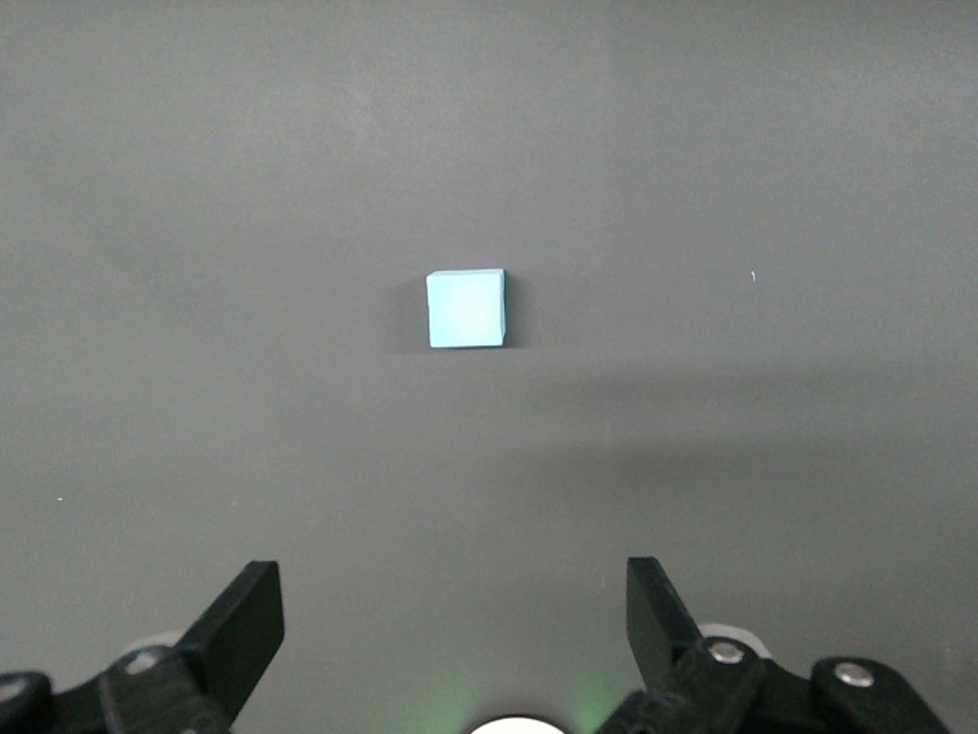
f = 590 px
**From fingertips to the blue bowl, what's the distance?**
I can't find the blue bowl in this picture.

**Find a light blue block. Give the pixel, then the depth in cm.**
(468, 306), 49.3 centimetres

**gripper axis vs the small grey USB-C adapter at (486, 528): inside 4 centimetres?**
I can't find the small grey USB-C adapter in this picture.

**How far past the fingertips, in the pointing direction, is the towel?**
I'd need a view that shows the towel, and this one doesn't.

